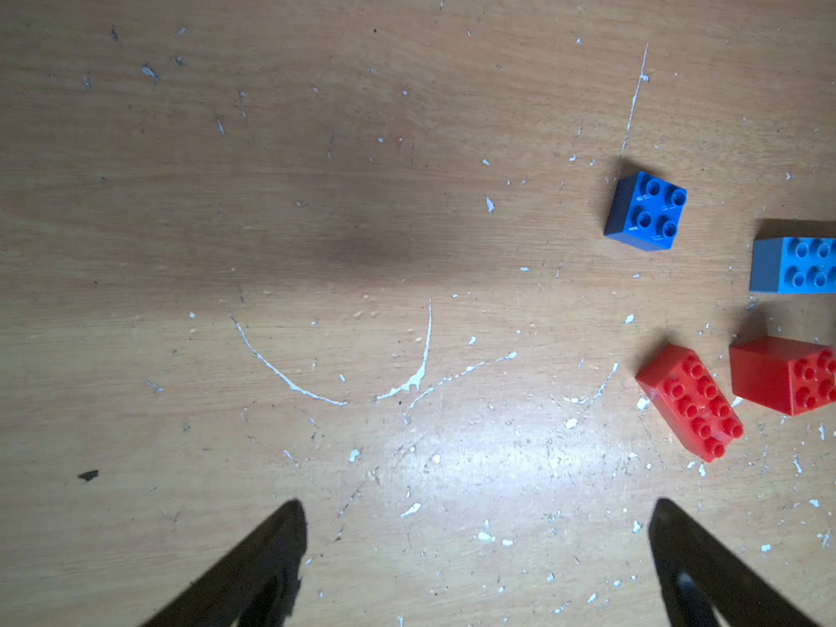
the red block located at x=679, y=386 distance along gripper axis: 11cm
the dark blue square lego brick located at x=648, y=203 distance along gripper axis: 14cm
Vertical gripper aim correction toward the dark blue square lego brick located at x=648, y=203 (wrist cam): up
the red block located at x=679, y=386 lateral position vs fingertips: right 13cm
sideways alignment to the dark blue square lego brick located at x=648, y=203: right 10cm
